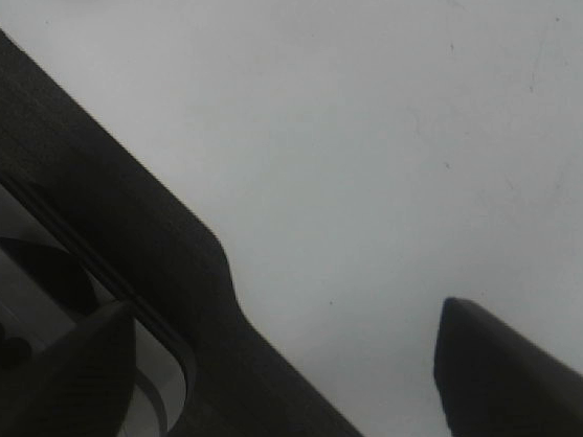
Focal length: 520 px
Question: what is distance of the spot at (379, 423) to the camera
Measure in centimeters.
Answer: About 32.8 centimeters

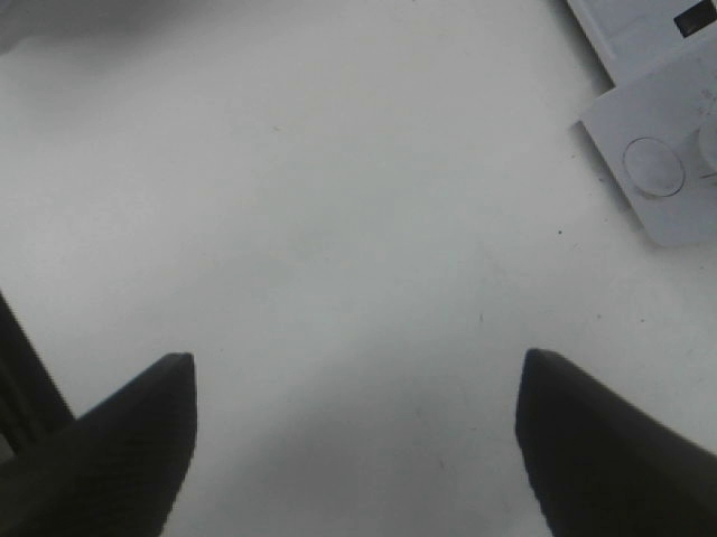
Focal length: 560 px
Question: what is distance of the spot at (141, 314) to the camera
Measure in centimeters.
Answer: About 27.8 centimeters

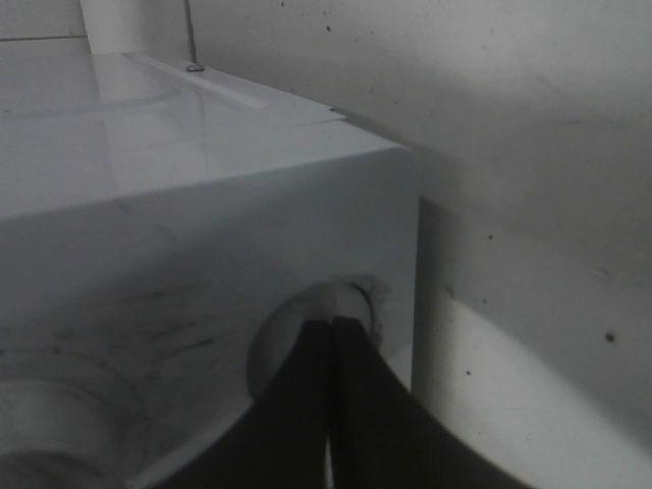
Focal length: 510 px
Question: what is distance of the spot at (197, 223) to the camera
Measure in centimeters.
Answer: About 9.4 centimeters

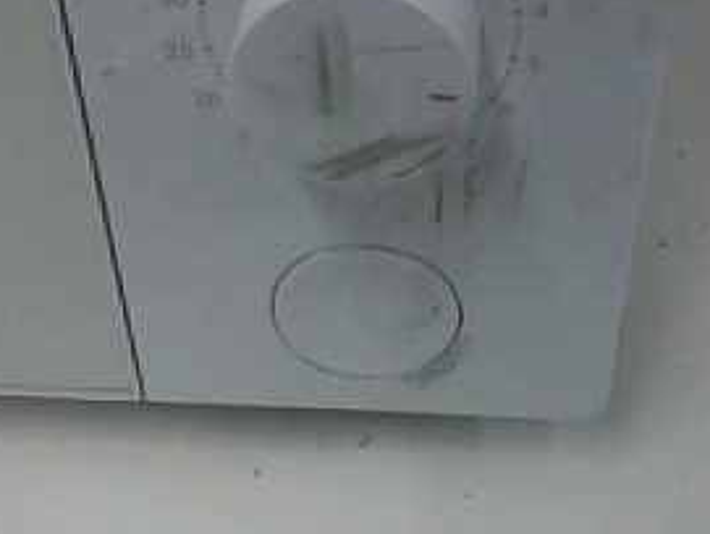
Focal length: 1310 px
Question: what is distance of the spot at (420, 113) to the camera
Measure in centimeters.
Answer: About 18.9 centimeters

